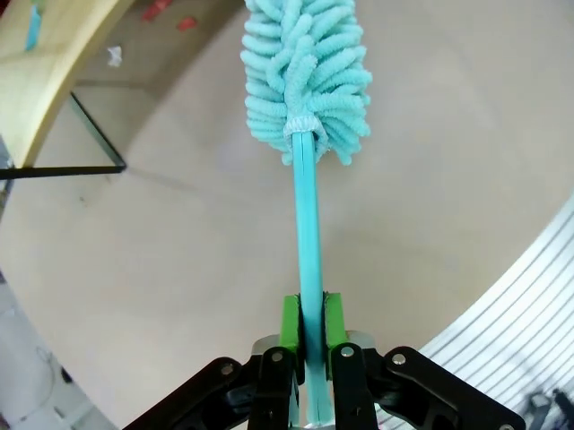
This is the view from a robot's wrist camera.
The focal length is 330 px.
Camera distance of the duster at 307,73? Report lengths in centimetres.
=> Depth: 12.6 cm.
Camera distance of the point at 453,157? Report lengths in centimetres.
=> 29.4 cm.
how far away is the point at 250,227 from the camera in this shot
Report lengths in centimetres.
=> About 34.4 cm.
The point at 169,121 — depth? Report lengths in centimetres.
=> Roughly 34.7 cm.
